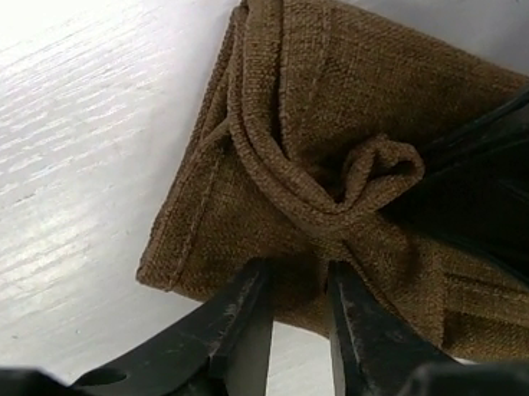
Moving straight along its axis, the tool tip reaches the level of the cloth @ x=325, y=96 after 2.2 centimeters.
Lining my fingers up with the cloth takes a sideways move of 0.7 centimeters to the right.
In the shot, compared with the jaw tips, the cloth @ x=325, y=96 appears higher.
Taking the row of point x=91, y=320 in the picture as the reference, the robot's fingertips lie above it.
